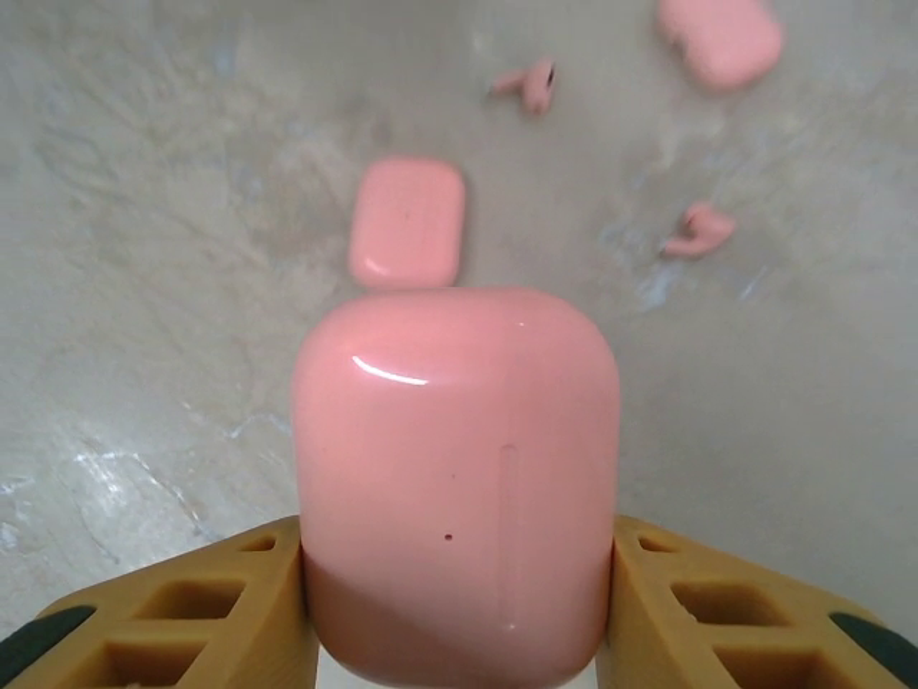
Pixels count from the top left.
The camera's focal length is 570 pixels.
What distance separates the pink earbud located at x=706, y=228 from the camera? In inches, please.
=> 10
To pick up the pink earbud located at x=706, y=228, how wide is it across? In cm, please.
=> 2
